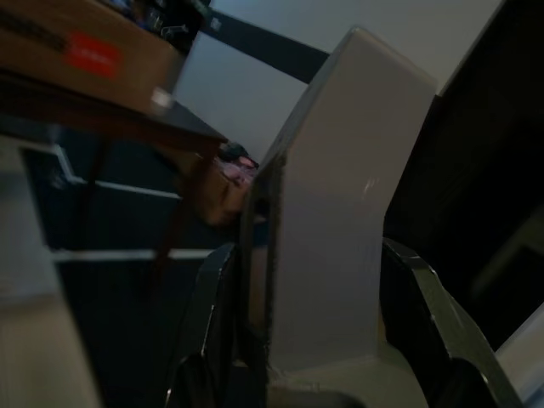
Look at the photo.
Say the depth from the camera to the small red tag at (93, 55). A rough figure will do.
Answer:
Around 72 cm.
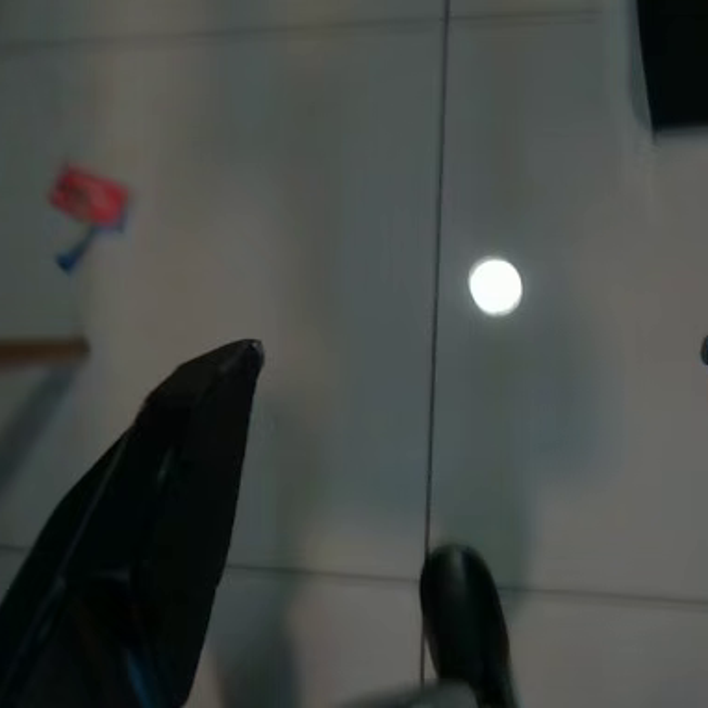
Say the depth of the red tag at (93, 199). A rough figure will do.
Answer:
Around 82 cm.
